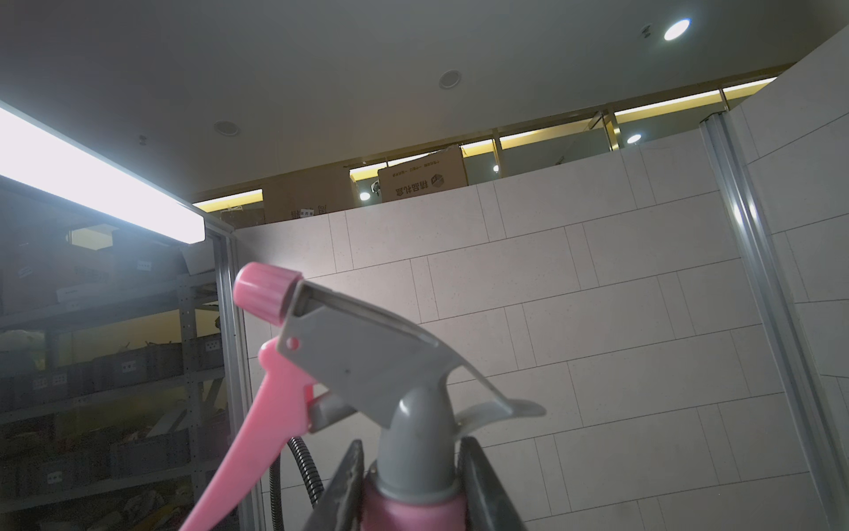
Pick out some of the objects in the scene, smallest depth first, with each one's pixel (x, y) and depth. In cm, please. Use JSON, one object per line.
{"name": "gray plastic bin", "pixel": [165, 451], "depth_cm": 165.8}
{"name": "gray plastic bin", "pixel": [150, 363], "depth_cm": 168.5}

